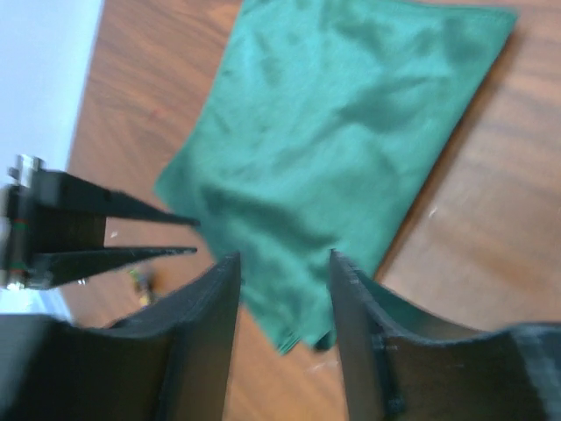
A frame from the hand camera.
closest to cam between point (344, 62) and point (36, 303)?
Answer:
The closer one is point (344, 62).
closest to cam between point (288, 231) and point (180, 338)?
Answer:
The closer one is point (180, 338).
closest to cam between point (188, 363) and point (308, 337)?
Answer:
The closer one is point (188, 363).
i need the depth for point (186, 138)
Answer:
38.4 cm from the camera.
